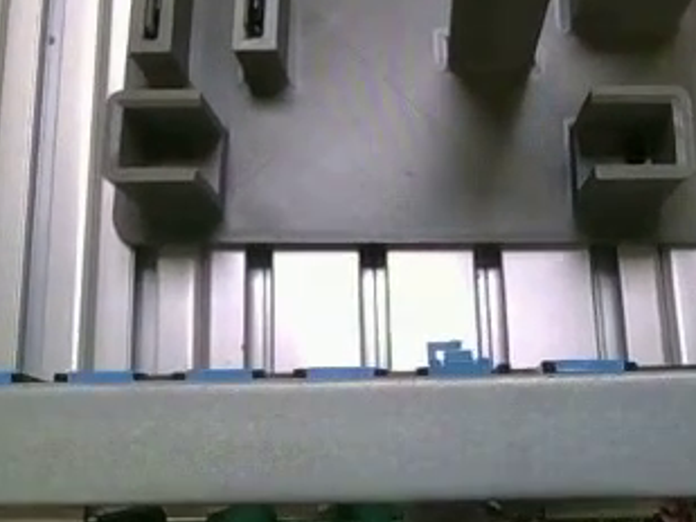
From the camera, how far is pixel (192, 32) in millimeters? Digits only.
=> 323
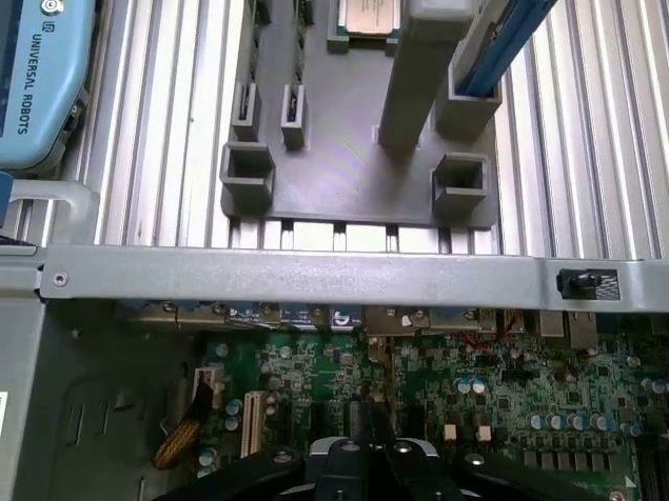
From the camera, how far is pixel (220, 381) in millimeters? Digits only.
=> 259
